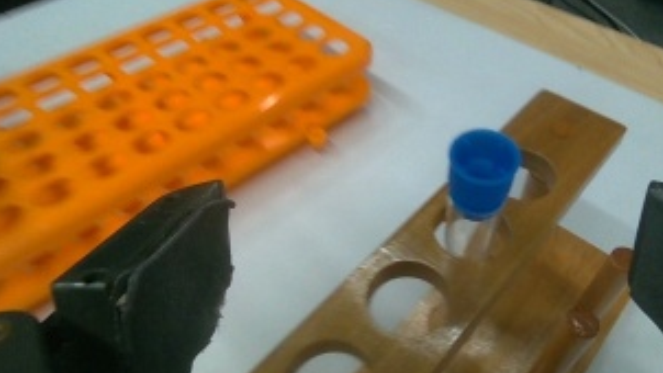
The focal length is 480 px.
Cropping away the half of the image without the part of the orange rack at column 174, row 108, which half would be kept, right or left? -> Left
Would the blue-capped tube at column 484, row 150 appear on the right or left if this photo were shown unmirrored? -> Right
Which direction of camera yaw, right or left, would take the orange rack at column 174, row 108 farther from the middle of the image? -> Right
If the photo were rotated 360 degrees, which side would the blue-capped tube at column 484, row 150 end up on, right or left? -> Right
